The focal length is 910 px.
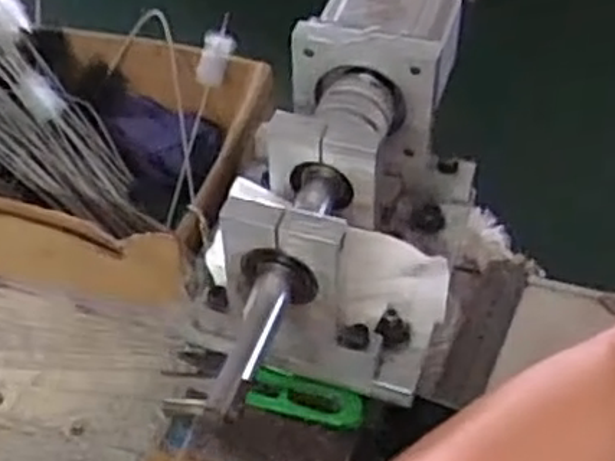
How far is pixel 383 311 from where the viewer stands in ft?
1.690

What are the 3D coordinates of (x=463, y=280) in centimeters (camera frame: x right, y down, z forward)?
(10.4, 3.3, 63.0)

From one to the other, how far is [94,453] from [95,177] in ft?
0.644

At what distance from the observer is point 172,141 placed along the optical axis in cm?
66.5

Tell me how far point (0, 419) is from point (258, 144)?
0.242 m

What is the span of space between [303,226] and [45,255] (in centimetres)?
22.4

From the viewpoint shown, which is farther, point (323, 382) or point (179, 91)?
point (179, 91)

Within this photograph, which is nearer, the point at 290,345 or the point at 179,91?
the point at 290,345

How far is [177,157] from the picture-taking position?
2.169 feet

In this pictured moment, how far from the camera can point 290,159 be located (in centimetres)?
49.2

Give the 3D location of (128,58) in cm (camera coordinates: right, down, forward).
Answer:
(-13.8, -13.3, 68.4)

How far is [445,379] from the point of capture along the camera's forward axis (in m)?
0.585

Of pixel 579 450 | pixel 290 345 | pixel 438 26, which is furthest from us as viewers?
pixel 438 26

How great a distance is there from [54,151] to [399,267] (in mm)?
272

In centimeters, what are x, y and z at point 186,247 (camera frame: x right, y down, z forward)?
(-7.3, 1.0, 54.3)

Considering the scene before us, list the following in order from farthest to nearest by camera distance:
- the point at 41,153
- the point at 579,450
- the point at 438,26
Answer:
the point at 41,153 → the point at 438,26 → the point at 579,450

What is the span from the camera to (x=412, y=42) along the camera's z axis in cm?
52.0

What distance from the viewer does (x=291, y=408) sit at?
0.514m

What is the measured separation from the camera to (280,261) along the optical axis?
1.474 ft

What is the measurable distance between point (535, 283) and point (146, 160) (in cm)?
28.6

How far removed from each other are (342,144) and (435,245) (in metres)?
0.117

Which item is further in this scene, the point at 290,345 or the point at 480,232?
the point at 480,232

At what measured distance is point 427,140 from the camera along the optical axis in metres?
0.549
